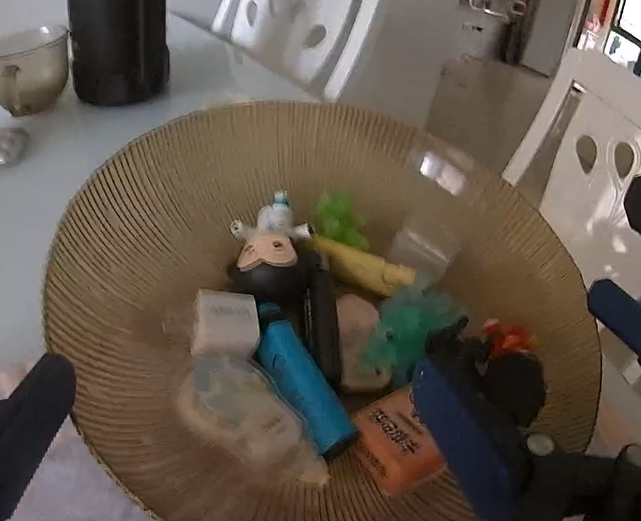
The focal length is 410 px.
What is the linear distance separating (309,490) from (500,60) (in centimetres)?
509.5

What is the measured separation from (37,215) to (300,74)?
18.20 inches

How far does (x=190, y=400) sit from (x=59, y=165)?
250 millimetres

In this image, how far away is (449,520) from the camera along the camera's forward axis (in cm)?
13.0

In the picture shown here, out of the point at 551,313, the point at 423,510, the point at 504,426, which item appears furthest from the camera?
the point at 551,313

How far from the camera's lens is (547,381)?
18.3 centimetres

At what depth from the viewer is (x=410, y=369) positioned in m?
0.203

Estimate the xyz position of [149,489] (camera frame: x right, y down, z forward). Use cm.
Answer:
(-5.0, 7.3, 10.5)

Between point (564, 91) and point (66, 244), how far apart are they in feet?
2.089

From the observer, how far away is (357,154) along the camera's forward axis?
0.892ft

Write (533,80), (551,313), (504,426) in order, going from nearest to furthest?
(504,426), (551,313), (533,80)

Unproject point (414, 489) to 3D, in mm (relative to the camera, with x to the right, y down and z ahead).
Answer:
(45, 98, 153)

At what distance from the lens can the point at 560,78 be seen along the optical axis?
1.602 ft

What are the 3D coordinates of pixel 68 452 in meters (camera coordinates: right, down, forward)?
(-0.112, 0.093, 0.147)

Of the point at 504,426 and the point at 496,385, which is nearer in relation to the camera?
the point at 504,426

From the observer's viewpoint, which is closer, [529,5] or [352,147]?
[352,147]

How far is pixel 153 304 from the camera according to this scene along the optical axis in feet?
0.624

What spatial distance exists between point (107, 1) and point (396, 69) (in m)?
1.197

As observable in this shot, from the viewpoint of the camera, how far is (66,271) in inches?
5.51

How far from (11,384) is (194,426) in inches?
4.12

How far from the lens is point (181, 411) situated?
15.8 centimetres

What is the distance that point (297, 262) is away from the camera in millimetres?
215
